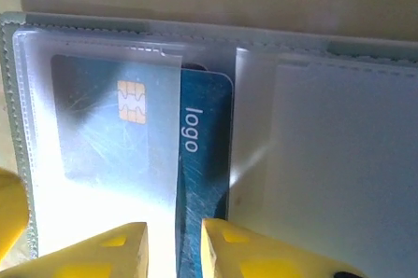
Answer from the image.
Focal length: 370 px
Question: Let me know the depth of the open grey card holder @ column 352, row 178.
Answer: 3.0 inches.

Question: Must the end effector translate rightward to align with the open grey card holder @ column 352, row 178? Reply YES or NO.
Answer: YES.

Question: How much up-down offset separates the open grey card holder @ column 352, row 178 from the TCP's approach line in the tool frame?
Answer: 1.0 inches up.

